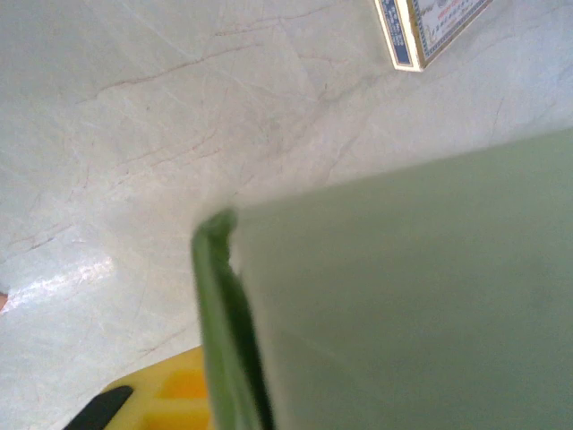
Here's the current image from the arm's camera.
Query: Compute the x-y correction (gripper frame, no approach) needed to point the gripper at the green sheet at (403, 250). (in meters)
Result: Move the gripper 0.070 m to the right and 0.034 m down.
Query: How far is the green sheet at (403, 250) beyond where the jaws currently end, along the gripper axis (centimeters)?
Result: Around 10.5 cm to go.
